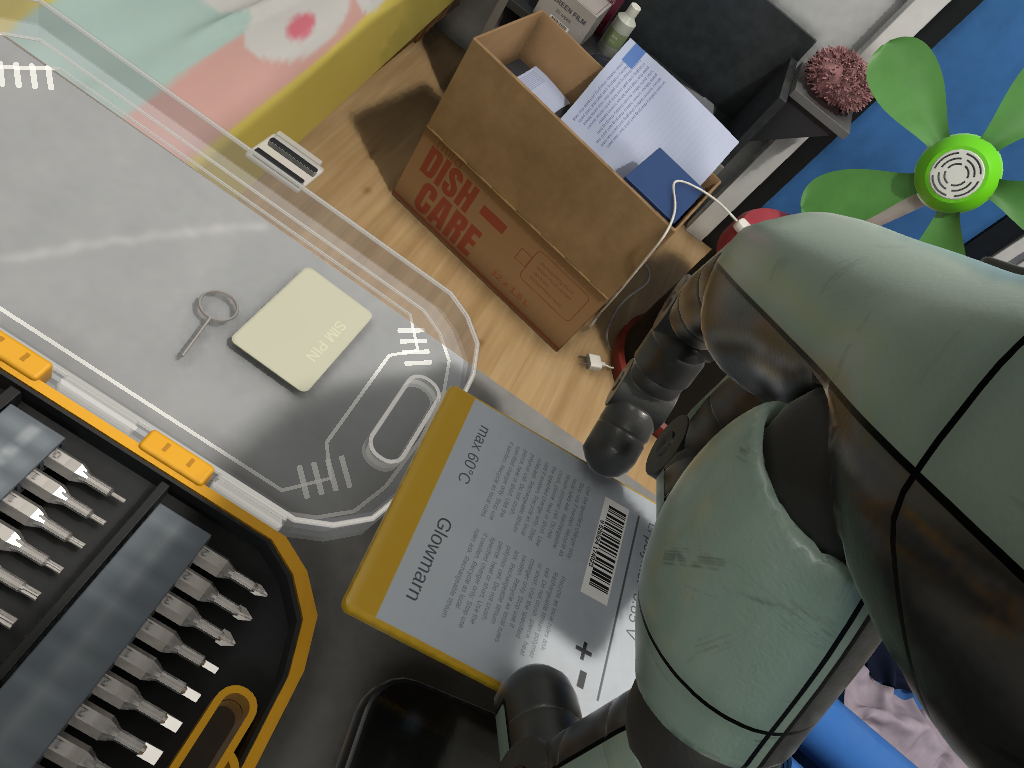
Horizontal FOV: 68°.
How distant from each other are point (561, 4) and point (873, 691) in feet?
3.702

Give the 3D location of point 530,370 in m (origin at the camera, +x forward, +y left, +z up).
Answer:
(1.120, -0.027, 0.020)

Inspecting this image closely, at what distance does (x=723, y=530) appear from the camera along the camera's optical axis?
0.291 feet

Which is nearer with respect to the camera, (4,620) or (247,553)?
(4,620)

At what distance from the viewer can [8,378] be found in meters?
0.159

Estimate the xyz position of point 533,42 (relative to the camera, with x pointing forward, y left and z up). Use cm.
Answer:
(110.4, -3.1, 49.3)

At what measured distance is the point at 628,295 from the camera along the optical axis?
132.1 cm

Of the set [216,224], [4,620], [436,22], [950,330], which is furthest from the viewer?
[436,22]

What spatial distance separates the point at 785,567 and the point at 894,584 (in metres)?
0.017

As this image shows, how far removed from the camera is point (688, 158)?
1073 millimetres

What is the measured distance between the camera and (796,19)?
122.5cm

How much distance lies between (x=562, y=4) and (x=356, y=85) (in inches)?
14.39

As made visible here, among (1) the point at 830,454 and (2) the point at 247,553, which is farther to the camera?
(2) the point at 247,553

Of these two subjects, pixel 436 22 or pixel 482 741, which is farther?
pixel 436 22

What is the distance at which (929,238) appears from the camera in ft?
3.051

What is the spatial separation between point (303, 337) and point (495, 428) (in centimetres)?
6.2

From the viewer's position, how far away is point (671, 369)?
18.3cm

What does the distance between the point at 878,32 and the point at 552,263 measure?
64.1 cm

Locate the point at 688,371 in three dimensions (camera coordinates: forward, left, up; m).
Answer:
(0.184, -0.042, 0.003)

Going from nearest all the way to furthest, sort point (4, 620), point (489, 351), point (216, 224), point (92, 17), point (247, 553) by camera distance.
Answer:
point (4, 620) < point (247, 553) < point (216, 224) < point (92, 17) < point (489, 351)

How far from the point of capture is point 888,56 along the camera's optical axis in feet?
2.963

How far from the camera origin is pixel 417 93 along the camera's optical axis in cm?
132.1
